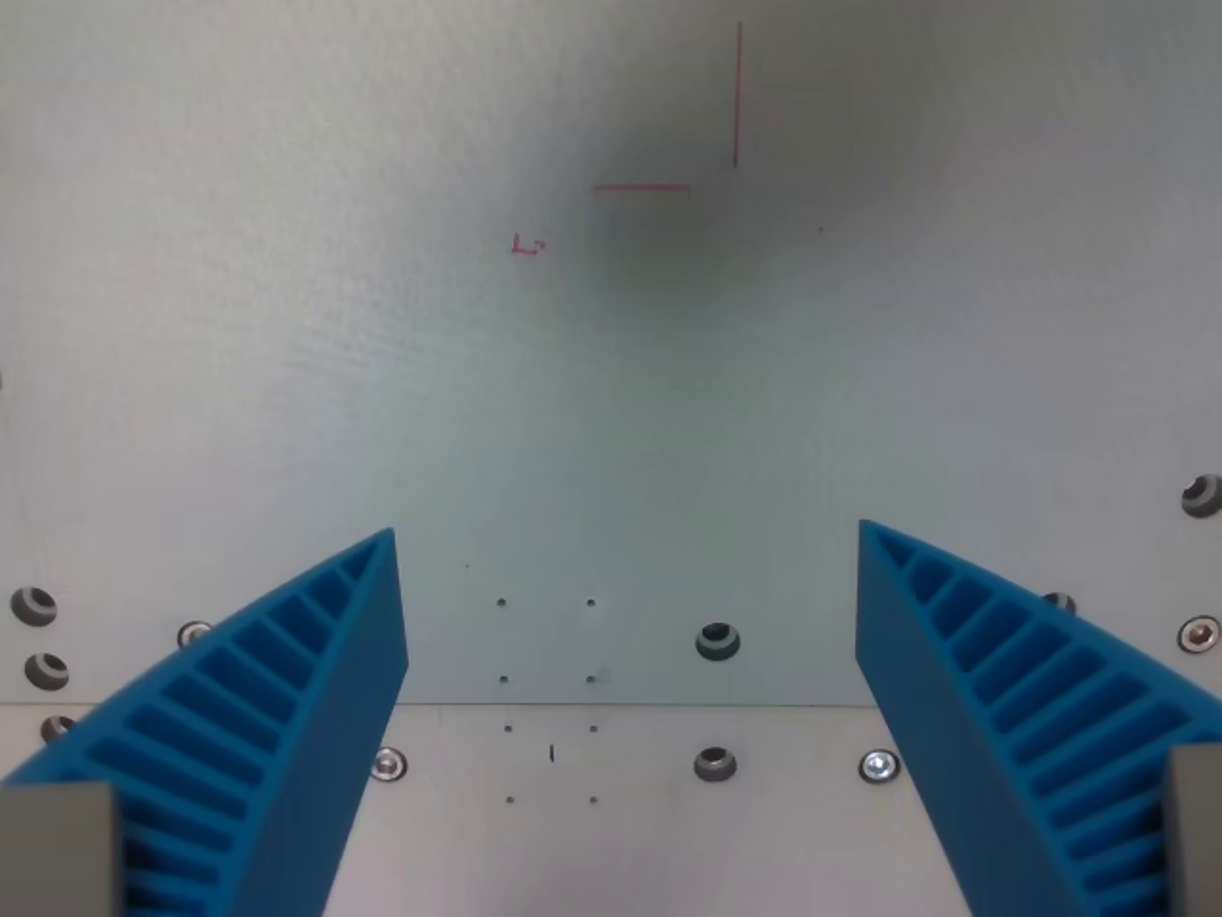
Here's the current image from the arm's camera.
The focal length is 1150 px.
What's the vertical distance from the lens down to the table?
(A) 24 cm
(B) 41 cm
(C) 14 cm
B
